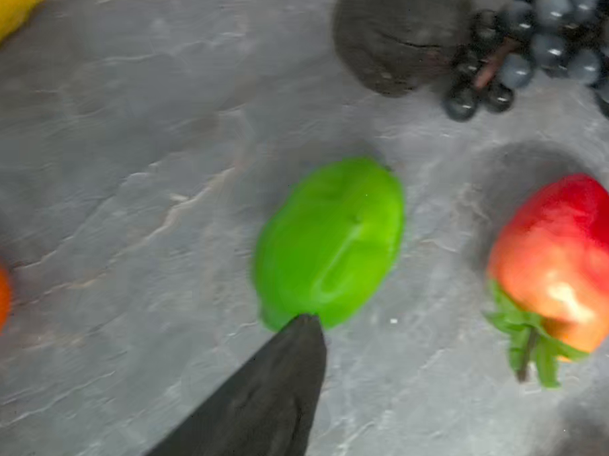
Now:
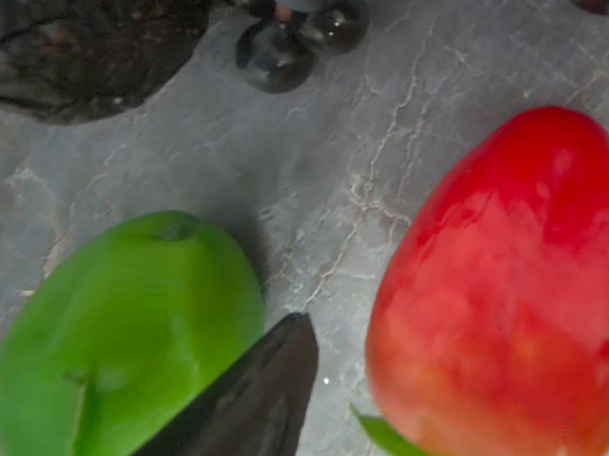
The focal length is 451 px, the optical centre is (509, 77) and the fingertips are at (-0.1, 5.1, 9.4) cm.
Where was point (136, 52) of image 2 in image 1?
[432, 73]
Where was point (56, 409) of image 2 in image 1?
[331, 237]
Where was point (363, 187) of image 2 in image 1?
[469, 192]
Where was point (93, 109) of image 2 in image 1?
[395, 89]
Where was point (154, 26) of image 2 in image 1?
[443, 65]
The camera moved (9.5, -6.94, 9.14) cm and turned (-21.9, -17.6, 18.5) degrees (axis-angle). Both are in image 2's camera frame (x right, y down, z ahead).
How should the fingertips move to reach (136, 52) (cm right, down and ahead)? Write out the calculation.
Match in image 1: (432, 73)
Lens distortion: small
Without the rotation = (432, 73) rotated by (21.9, 17.6, -18.5) degrees = (544, -103)
Parallax in x = 544 − 136 = 408 px
Pixels from centre = 544 − 509 = 35 px
Depth = (focal length × move right − pixels from centre × move ahead) ÷ parallax = (451 × 9.5 − 35 × 9.14) ÷ 408 = (4284.5 − 319.9) ÷ 408 = 3964.6 ÷ 408 = 9.7 cm
Right of the camera = (x − centre x) × depth ÷ focal length = (136 − 509) × 9.7 ÷ 451 = -8.0 cm
Down from the camera = (y − centre y) × depth ÷ focal length = (52 − 77) × 9.7 ÷ 451 = -0.5 cm
From the fingertips = (right, down, depth) − fingertips = (-8.0, -0.5, 9.7) − (-0.1, 5.1, 9.4) = (-7.9, -5.6, 0.3) cm
Would closing now pinch that exact spot? no
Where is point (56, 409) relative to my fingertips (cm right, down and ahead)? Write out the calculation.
Match in image 1: (331, 237)
Lens distortion: small
Without the rotation = (331, 237) rotated by (21.9, 17.6, -18.5) degrees = (510, 77)
Parallax in x = 510 − 56 = 454 px
Pixels from centre = 510 − 509 = 1 px
Depth = (focal length × move right − pixels from centre × move ahead) ÷ parallax = (451 × 9.5 − 1 × 9.14) ÷ 454 = (4284.5 − 9.14) ÷ 454 = 4275.36 ÷ 454 = 9.4 cm
Right of the camera ≈ -9.5 cm
Down from the camera ≈ 6.5 cm
From the fingertips = (right, down, depth) − fingertips = (-9.5, 6.5, 9.4) − (-0.1, 5.1, 9.4) = (-9.4, 1.4, 0.0) cm
Would closing now pinch that exact spot? no
